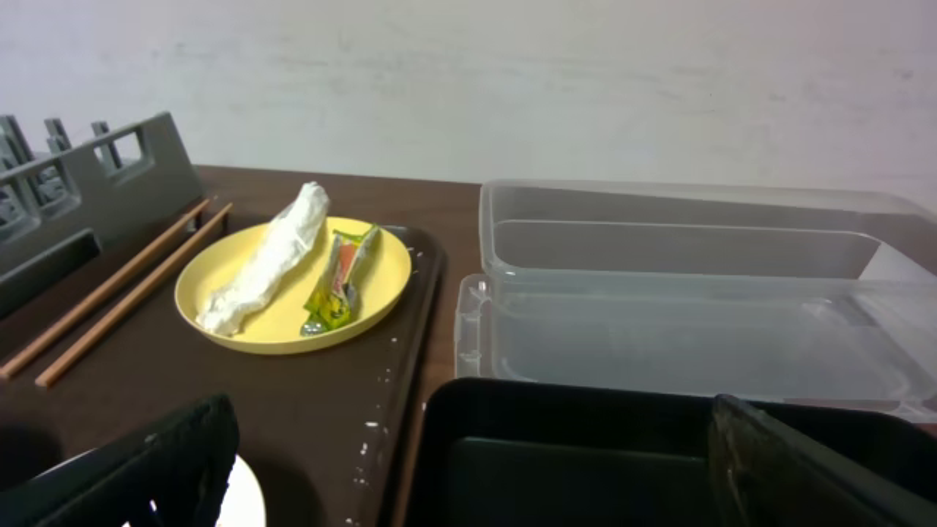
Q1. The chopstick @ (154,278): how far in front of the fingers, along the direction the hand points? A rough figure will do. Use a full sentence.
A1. Counting only the direction the gripper points, the chopstick @ (154,278) is ahead of the jaw tips by 28 cm.

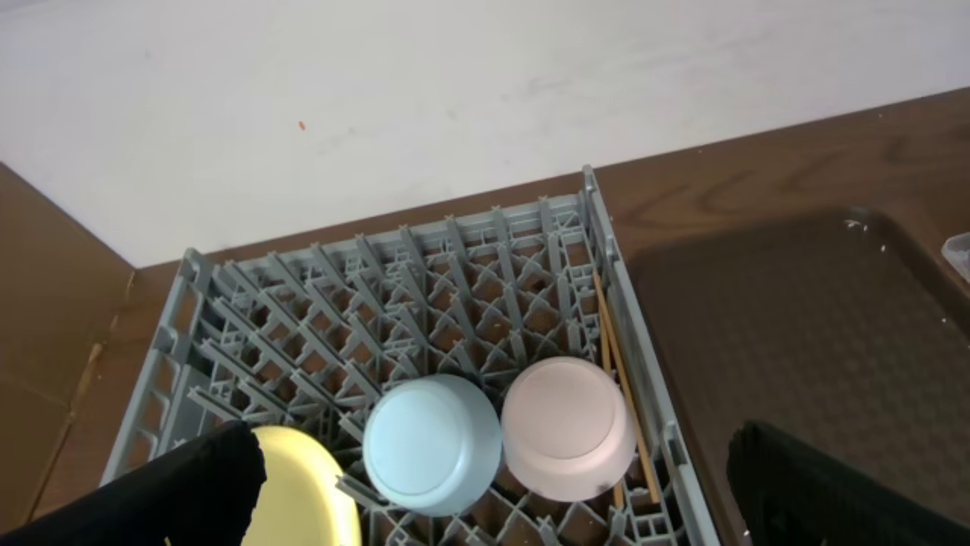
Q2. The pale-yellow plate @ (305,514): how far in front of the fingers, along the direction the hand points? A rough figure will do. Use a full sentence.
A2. Counting only the direction the gripper points, the pale-yellow plate @ (305,514) is ahead of the jaw tips by 20 cm.

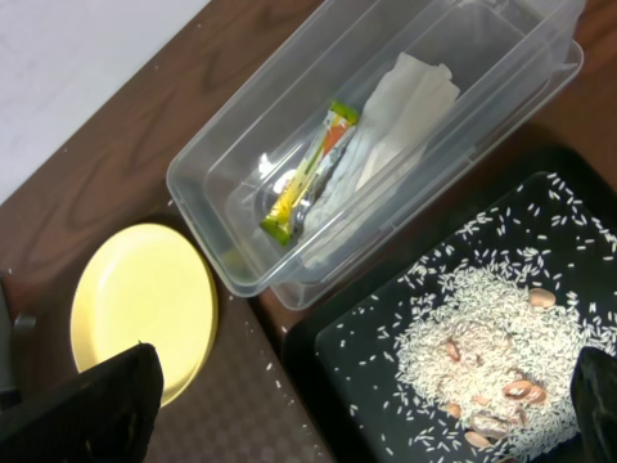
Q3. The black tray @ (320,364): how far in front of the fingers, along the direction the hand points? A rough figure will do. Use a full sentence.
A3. Counting only the direction the gripper points, the black tray @ (320,364) is ahead of the jaw tips by 21 cm.

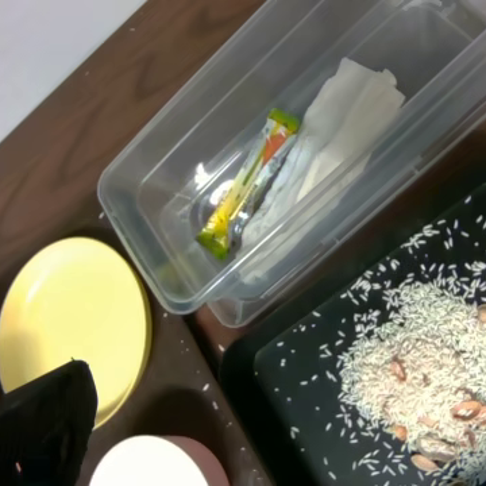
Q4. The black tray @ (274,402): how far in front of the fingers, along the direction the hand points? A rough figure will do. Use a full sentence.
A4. Counting only the direction the gripper points, the black tray @ (274,402) is ahead of the jaw tips by 20 cm.

